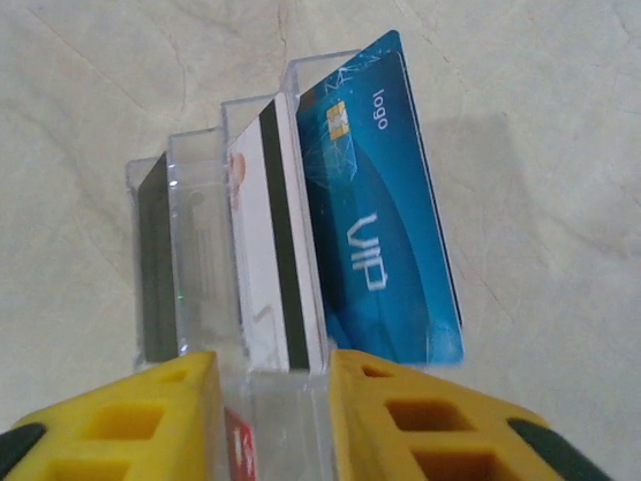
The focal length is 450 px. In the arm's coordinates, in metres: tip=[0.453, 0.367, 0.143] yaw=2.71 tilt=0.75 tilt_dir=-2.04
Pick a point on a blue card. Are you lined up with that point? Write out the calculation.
Blue card: at (382, 216)
Going straight down, the gripper lands at: (268, 364)
Gap right in the picture ≈ 0.032 m
Gap up in the picture ≈ 0.041 m
Picture right, in the arm's axes = (cos(yaw), sin(yaw)) = (cos(2.71), sin(2.71)) = (-0.908, 0.418)
Picture up, in the arm's axes = (-sin(yaw), cos(yaw)) = (-0.418, -0.908)
Move = gap right * picture right + gap up * picture up = 0.032 * (-0.908, 0.418) + 0.041 * (-0.418, -0.908) = (-0.046, -0.024) m
New position = tip + move = (0.453, 0.367) + (-0.046, -0.024) = (0.407, 0.343) m
Length of the move = sqrt((-0.046)^2 + (-0.024)^2) = 0.052 m
Lined up (within 0.02 m)? 0.052 >= 0.02, so no
